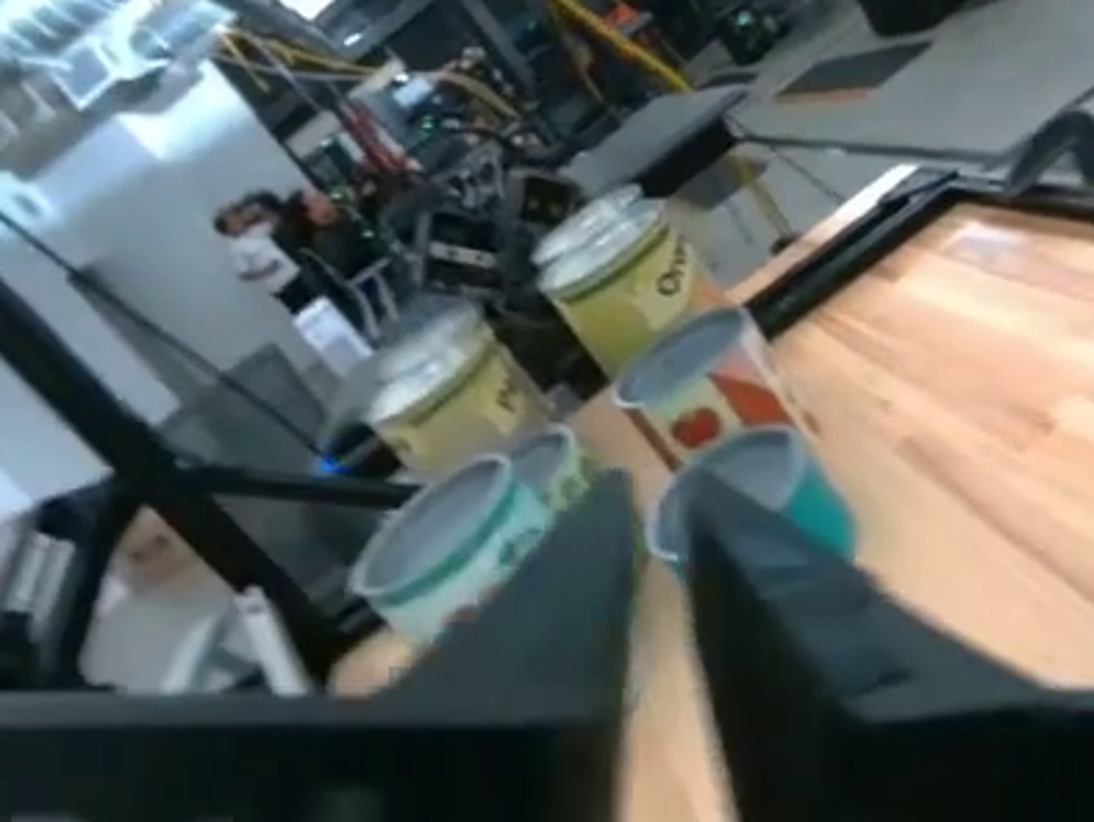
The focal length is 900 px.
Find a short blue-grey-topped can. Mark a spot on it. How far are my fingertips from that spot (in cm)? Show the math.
Where the fingertips would meet: pixel (669, 506), depth ≈ 10.9 cm
Short blue-grey-topped can: pixel (462, 534), depth ≈ 27.8 cm
Forward = object depth − fingertip depth = 27.8 − 10.9 = 16.9 cm
Right of the fingertips ≈ -4.7 cm
Down from the fingertips ≈ 3.7 cm
Distance = √(forward² + right² + down²) = √(16.9² + (-4.7)² + 3.7²) = 17.9 cm
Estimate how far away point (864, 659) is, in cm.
6.3
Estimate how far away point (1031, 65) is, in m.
3.491
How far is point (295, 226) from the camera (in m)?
4.880
